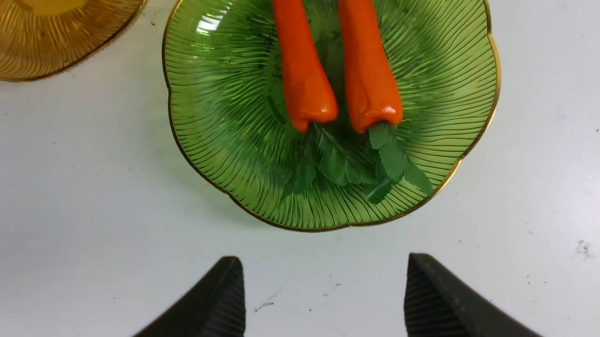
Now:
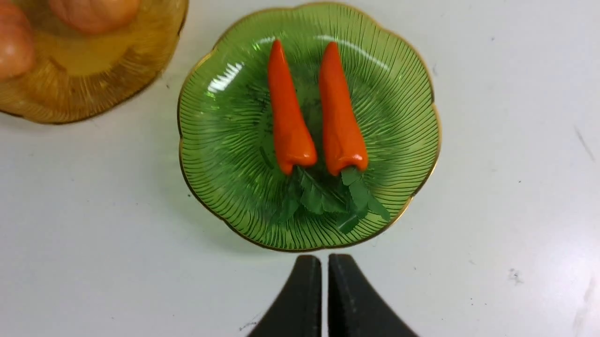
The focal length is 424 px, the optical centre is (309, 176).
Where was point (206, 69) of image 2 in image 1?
[194, 0]
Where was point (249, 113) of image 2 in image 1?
[253, 53]
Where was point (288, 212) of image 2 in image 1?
[304, 180]
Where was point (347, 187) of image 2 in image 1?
[376, 151]
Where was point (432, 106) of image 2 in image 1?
[488, 37]
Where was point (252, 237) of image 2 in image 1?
[262, 213]
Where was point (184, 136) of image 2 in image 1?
[173, 90]
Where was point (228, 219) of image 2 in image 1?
[232, 192]
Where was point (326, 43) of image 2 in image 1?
out of view
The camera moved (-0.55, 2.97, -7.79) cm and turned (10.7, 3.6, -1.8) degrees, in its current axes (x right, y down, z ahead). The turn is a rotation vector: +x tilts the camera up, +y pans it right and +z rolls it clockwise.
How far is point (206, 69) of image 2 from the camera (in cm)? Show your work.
Match in image 1: (194, 0)
Lens distortion: small
Without the rotation = (194, 0) rotated by (-10.7, -3.6, 1.8) degrees = (177, 81)
Shift in x = 177 − 206 = -29 px
Pixels from centre = 177 − 309 = -132 px
Depth = (focal length × move right − pixels from centre × move ahead) ÷ shift = (424 × (-0.55) − (-132) × (-7.79)) ÷ (-29) = (-233.2 − 1028.28) ÷ (-29) = -1261.48 ÷ (-29) = 43.5 cm
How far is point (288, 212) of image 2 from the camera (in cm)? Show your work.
Match in image 1: (304, 180)
Lens distortion: small
Without the rotation = (304, 180) rotated by (-10.7, -3.6, 1.8) degrees = (275, 260)
Shift in y = 260 − 212 = 48 px
Pixels from centre = 260 − 176 = 84 px
Depth = (focal length × move down − pixels from centre × move ahead) ÷ shift = (424 × 2.97 − 84 × (-7.79)) ÷ 48 = (1259.28 − (-654.36)) ÷ 48 = 1913.64 ÷ 48 = 39.9 cm
